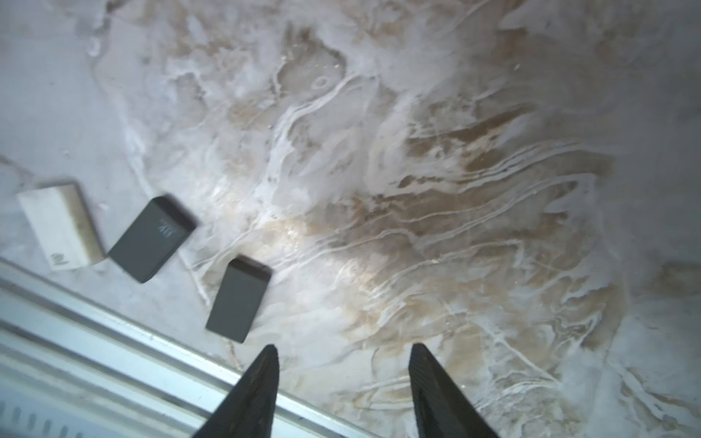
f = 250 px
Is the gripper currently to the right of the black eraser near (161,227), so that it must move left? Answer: Yes.
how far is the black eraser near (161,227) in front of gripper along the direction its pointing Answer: 5.6 cm forward.
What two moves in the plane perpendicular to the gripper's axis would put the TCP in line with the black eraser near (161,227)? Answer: 10.2 cm left, 2.3 cm up.
